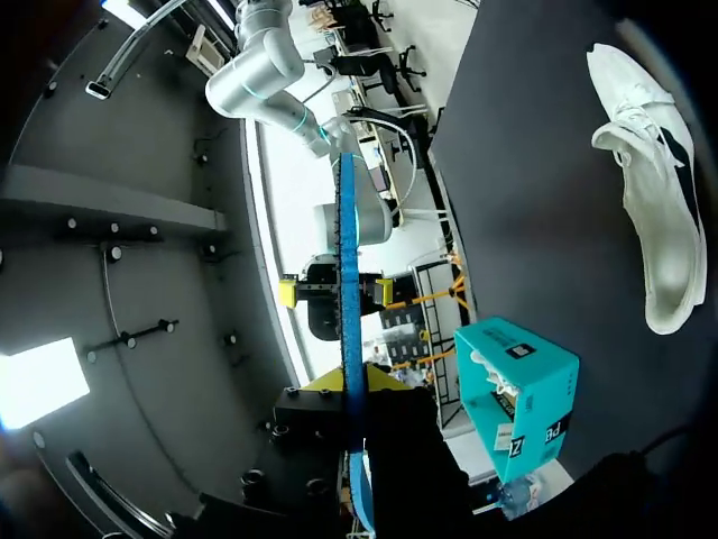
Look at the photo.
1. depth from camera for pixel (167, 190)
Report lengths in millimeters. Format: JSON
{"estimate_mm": 2118}
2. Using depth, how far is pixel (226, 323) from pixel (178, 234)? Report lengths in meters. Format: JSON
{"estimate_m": 1.391}
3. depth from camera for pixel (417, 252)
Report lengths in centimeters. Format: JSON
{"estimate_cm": 307.0}
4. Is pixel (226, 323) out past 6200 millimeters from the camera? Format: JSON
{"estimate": false}
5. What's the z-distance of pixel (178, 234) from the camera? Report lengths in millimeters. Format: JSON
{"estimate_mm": 2170}
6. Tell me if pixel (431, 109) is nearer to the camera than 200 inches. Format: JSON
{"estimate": true}
